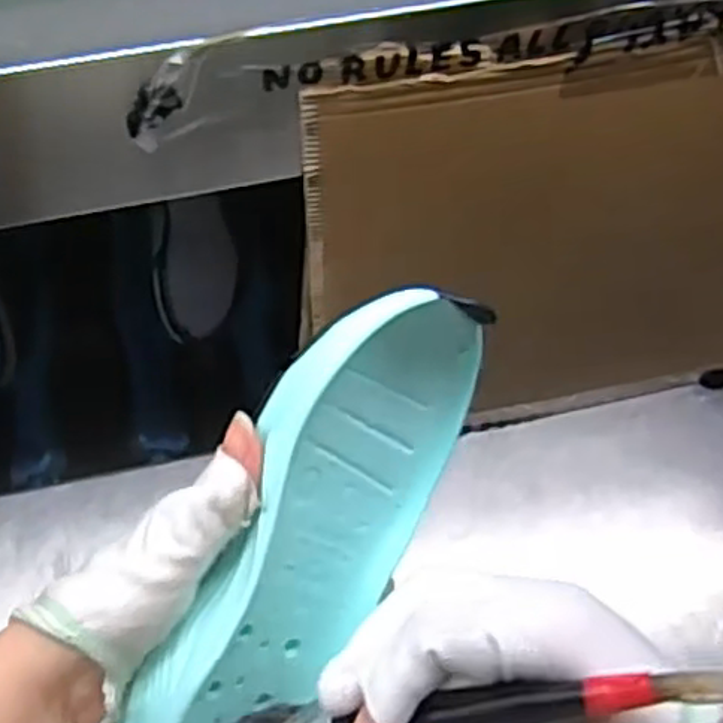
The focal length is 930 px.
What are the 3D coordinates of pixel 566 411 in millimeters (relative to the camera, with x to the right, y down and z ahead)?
(154, 35, 729)

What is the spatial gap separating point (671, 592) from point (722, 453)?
4.49 inches

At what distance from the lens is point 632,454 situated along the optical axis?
28.35 inches

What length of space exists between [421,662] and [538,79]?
233 mm

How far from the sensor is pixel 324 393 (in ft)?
1.102

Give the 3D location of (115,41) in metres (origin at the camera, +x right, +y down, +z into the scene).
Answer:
(-0.093, -0.120, 0.334)

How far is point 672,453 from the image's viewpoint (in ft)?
2.363

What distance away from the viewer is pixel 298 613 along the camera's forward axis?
14.35 inches

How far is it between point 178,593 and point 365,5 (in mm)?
230

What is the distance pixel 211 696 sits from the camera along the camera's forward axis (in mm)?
350

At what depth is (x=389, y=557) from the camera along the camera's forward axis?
0.385m

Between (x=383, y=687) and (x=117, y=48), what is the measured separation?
242mm

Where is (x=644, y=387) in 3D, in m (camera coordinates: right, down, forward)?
(0.214, 0.017, 0.735)

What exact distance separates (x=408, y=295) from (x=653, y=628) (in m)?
0.431

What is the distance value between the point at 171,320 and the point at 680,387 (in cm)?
41.2

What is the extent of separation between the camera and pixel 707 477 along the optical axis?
2.345ft

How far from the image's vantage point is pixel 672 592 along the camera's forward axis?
0.682 meters

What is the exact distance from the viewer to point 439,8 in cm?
35.8
